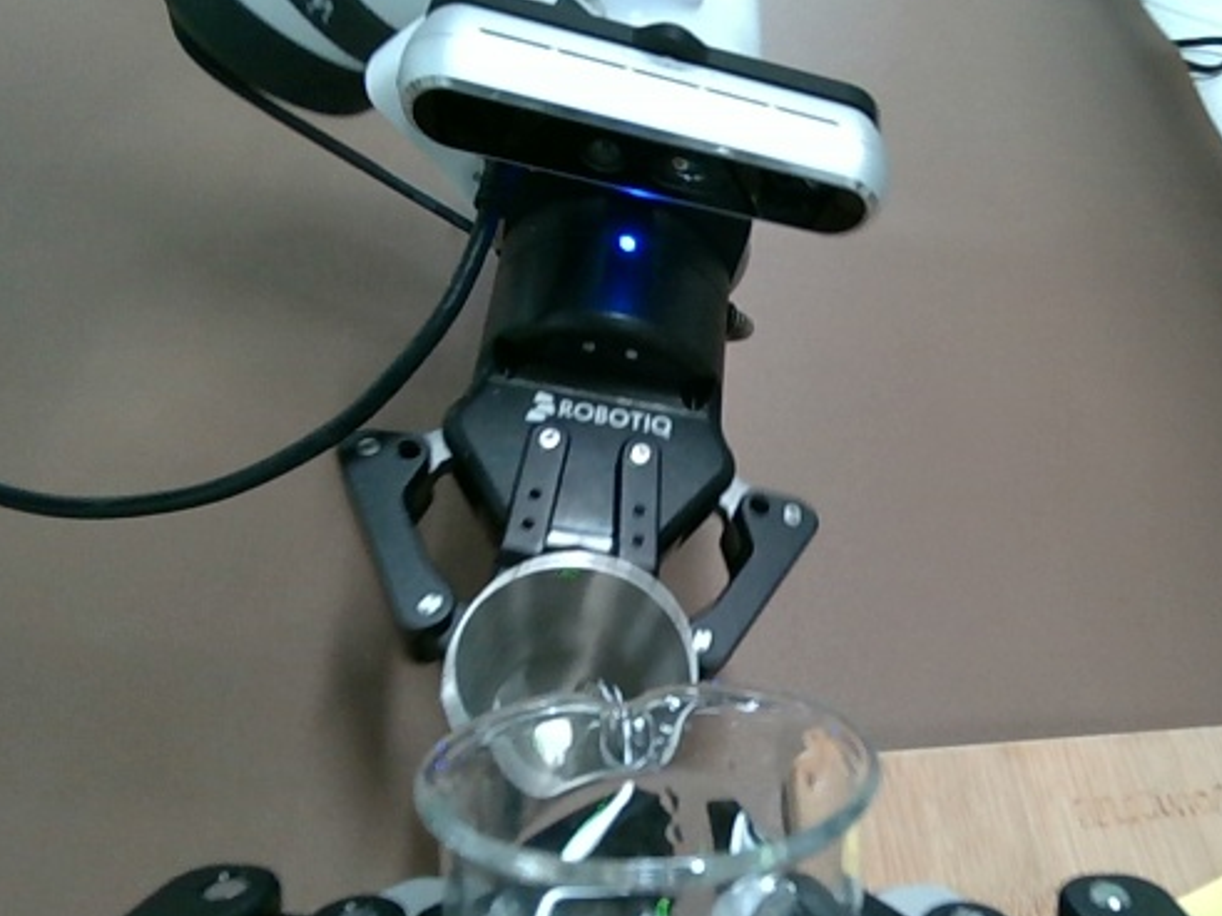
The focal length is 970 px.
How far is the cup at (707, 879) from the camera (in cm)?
11.3
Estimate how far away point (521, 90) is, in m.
0.18
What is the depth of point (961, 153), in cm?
56.2
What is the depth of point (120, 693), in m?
0.30
